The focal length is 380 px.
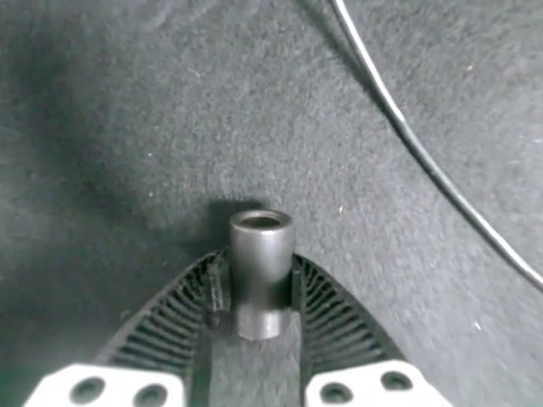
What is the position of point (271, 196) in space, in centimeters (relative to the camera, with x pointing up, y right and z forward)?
(0.0, 0.2, 13.4)

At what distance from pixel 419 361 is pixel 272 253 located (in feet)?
0.229

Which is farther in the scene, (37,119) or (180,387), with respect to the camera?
(37,119)

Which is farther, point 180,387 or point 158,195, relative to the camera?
point 158,195

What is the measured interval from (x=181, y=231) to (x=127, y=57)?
0.063 metres

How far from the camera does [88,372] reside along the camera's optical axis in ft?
0.248

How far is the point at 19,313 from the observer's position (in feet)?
0.497

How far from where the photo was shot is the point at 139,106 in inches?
5.30

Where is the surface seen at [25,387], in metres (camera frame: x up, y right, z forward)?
(-0.077, -0.098, 0.156)

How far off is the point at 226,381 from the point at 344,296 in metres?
0.072

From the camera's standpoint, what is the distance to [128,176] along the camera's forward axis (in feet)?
0.454

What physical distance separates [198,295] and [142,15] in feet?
0.312

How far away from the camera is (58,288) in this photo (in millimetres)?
148

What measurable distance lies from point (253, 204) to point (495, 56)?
8.9 cm

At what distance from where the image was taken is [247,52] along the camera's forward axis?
128 mm

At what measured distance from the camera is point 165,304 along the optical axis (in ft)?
0.319

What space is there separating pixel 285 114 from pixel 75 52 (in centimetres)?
7.7

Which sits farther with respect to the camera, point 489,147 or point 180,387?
point 489,147

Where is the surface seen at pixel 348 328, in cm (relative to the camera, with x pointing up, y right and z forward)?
(-3.1, 1.9, 9.1)

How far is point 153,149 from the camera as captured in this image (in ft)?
0.446

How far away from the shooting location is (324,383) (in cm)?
7.5
